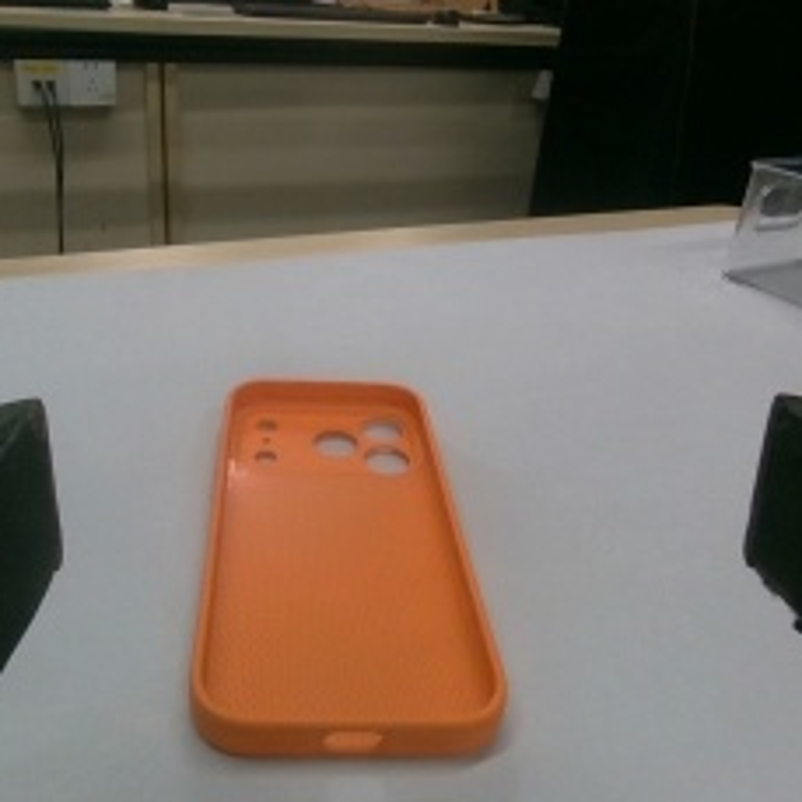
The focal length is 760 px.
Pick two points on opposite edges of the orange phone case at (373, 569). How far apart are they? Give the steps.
Physical span: about 7.8 cm
Edge pixels: (208, 569), (471, 569)
Apparent span = 471 - 208 = 263 px
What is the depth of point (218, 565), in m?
0.23
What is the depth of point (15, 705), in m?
0.18
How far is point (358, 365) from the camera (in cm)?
35.0
